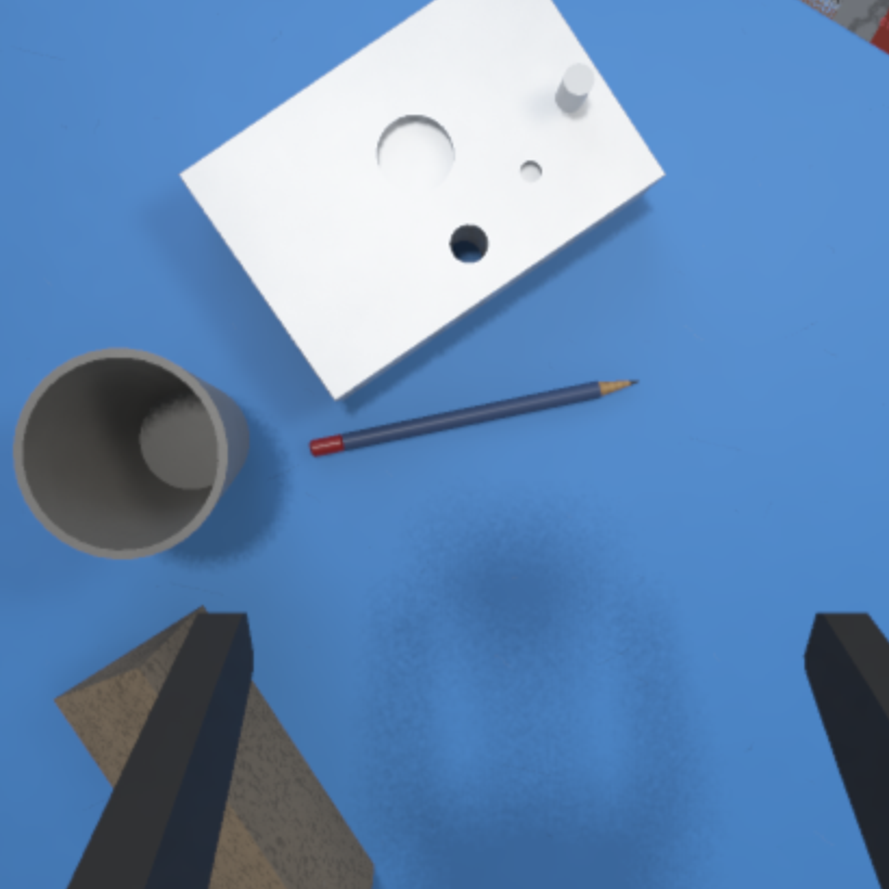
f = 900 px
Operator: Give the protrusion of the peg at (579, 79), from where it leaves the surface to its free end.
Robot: ~2 cm
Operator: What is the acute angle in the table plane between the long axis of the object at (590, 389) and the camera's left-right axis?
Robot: ~12 degrees
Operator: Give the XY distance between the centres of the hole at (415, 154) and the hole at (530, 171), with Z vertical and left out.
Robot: ~5 cm
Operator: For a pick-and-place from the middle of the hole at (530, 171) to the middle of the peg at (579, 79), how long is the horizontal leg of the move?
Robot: ~3 cm
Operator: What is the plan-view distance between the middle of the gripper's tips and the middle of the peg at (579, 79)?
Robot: ~16 cm
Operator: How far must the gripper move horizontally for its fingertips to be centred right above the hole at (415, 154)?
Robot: ~13 cm
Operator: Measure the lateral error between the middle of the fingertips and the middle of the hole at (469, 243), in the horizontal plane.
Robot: ~10 cm
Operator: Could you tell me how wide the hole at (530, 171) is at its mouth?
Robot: ~1 cm
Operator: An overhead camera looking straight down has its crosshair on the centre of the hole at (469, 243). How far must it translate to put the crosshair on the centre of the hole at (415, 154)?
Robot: ~4 cm
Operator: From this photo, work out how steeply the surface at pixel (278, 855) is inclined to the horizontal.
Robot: ~88 degrees
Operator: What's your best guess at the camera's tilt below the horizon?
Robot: ~86 degrees
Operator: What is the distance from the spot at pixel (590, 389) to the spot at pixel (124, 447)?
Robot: ~20 cm
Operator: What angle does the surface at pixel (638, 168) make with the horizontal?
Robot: ~0 degrees
